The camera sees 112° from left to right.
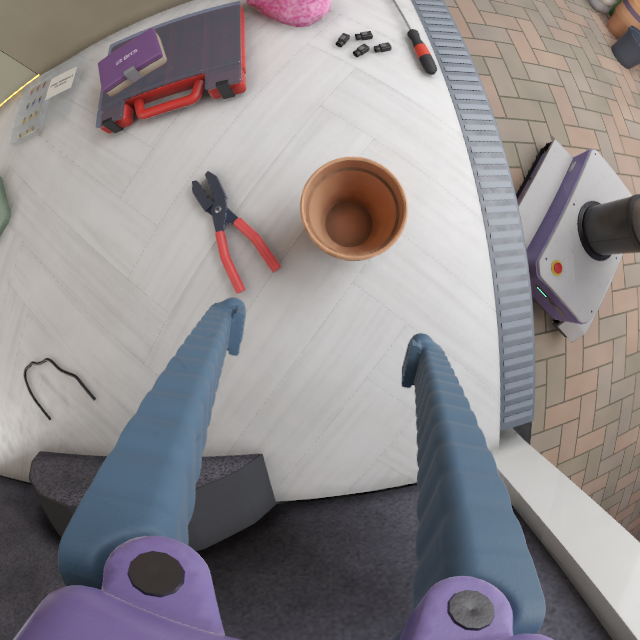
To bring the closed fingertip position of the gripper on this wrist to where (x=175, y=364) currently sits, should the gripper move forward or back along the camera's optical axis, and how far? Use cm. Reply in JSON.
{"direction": "back", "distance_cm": 16.9}

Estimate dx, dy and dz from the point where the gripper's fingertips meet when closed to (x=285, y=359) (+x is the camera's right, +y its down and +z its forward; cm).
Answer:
(-6.4, 4.9, 25.7)

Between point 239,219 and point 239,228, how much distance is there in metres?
0.016

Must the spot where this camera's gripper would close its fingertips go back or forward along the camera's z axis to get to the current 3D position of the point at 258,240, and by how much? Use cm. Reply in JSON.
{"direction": "forward", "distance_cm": 22.0}

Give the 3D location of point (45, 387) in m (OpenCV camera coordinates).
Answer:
(-0.669, 0.165, 0.587)

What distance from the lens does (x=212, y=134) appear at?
518mm

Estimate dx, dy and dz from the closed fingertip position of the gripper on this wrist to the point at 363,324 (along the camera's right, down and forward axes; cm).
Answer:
(6.9, -1.2, 24.6)

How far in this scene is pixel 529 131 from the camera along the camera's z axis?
94.9cm

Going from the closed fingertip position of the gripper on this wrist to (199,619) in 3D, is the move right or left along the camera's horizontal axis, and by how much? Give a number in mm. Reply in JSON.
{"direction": "left", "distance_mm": 22}

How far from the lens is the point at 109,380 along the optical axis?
1.890 feet

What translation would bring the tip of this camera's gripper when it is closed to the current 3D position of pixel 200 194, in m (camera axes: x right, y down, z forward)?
(-0.214, -0.239, 0.215)

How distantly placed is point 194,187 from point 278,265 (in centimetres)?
21.2

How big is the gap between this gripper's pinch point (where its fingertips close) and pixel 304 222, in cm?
17.9

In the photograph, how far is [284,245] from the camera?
538 millimetres

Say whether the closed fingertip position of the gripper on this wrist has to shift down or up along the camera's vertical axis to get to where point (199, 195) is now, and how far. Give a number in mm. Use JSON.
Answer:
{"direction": "up", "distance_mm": 238}

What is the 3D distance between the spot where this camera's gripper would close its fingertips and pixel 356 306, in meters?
0.253

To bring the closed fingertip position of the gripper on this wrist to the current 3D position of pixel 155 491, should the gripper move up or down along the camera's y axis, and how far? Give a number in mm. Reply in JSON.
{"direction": "down", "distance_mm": 19}

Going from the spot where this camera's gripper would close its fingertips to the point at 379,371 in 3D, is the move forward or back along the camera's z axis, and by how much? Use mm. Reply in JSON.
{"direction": "forward", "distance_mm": 254}

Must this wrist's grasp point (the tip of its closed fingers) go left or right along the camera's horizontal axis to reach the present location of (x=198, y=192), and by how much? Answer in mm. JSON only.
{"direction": "left", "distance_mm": 218}
